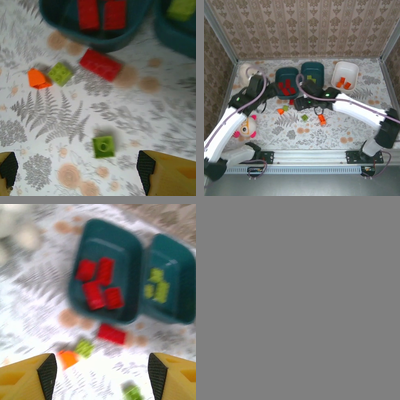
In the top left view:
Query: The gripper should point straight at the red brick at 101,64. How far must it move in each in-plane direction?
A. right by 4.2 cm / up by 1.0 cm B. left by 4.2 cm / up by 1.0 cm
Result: A
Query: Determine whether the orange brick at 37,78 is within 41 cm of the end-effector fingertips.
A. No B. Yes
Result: B
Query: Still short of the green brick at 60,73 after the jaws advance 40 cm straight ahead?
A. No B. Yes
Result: A
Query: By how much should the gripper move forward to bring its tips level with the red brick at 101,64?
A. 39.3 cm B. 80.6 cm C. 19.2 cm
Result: C
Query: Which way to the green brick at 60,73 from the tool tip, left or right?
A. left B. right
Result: A
